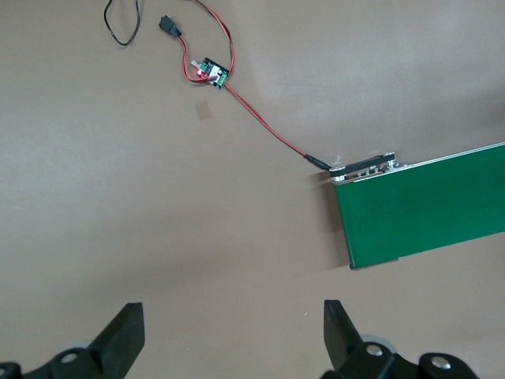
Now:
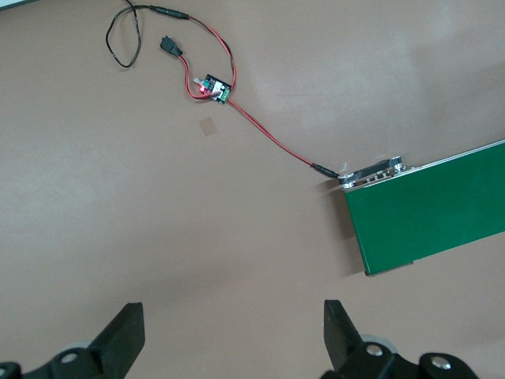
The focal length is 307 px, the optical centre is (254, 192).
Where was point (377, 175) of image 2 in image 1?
[369, 170]
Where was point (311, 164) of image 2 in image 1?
[304, 155]
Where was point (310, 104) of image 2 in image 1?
[307, 94]
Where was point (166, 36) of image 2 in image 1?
[166, 16]
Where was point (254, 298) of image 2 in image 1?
[239, 283]
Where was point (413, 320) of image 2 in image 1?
[396, 316]
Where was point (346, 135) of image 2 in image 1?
[342, 128]
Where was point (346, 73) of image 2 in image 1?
[346, 65]
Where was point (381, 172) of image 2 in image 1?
[373, 167]
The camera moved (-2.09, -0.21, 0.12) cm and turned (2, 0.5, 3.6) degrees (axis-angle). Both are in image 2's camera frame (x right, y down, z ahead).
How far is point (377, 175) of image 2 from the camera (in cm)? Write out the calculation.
Match in image 1: (369, 170)
Lens distortion: small
With the camera's turn undone = (369, 170) rotated by (-2, -0.5, -3.6) degrees = (364, 174)
Shift in x = 364 − 377 = -13 px
Pixels from centre = 364 − 254 = 110 px
Depth = (focal length × move right − pixels from centre × move ahead) ÷ shift = (307 × (-2.09) − 110 × 0.12) ÷ (-13) = (-641.63 − 13.2) ÷ (-13) = -654.83 ÷ (-13) = 50.4 cm
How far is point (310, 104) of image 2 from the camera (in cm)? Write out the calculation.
Match in image 1: (307, 94)
Lens distortion: small
With the camera's turn undone = (307, 94) rotated by (-2, -0.5, -3.6) degrees = (298, 103)
Shift in x = 298 − 310 = -12 px
Pixels from centre = 298 − 254 = 44 px
Depth = (focal length × move right − pixels from centre × move ahead) ÷ shift = (307 × (-2.09) − 44 × 0.12) ÷ (-12) = (-641.63 − 5.28) ÷ (-12) = -646.91 ÷ (-12) = 53.9 cm
